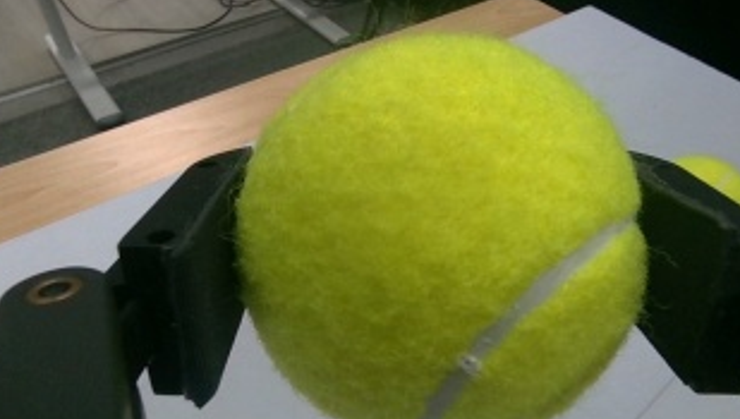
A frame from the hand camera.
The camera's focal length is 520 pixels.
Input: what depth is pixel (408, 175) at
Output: Somewhere near 7.2 centimeters.
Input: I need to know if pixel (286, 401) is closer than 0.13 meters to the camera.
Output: no
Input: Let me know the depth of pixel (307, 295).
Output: Close to 7.9 centimeters.
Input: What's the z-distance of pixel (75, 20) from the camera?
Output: Somewhere near 186.4 centimeters.
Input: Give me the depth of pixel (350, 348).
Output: Depth: 7.7 centimeters.
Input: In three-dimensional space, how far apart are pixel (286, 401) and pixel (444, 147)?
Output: They're about 21.2 centimeters apart.
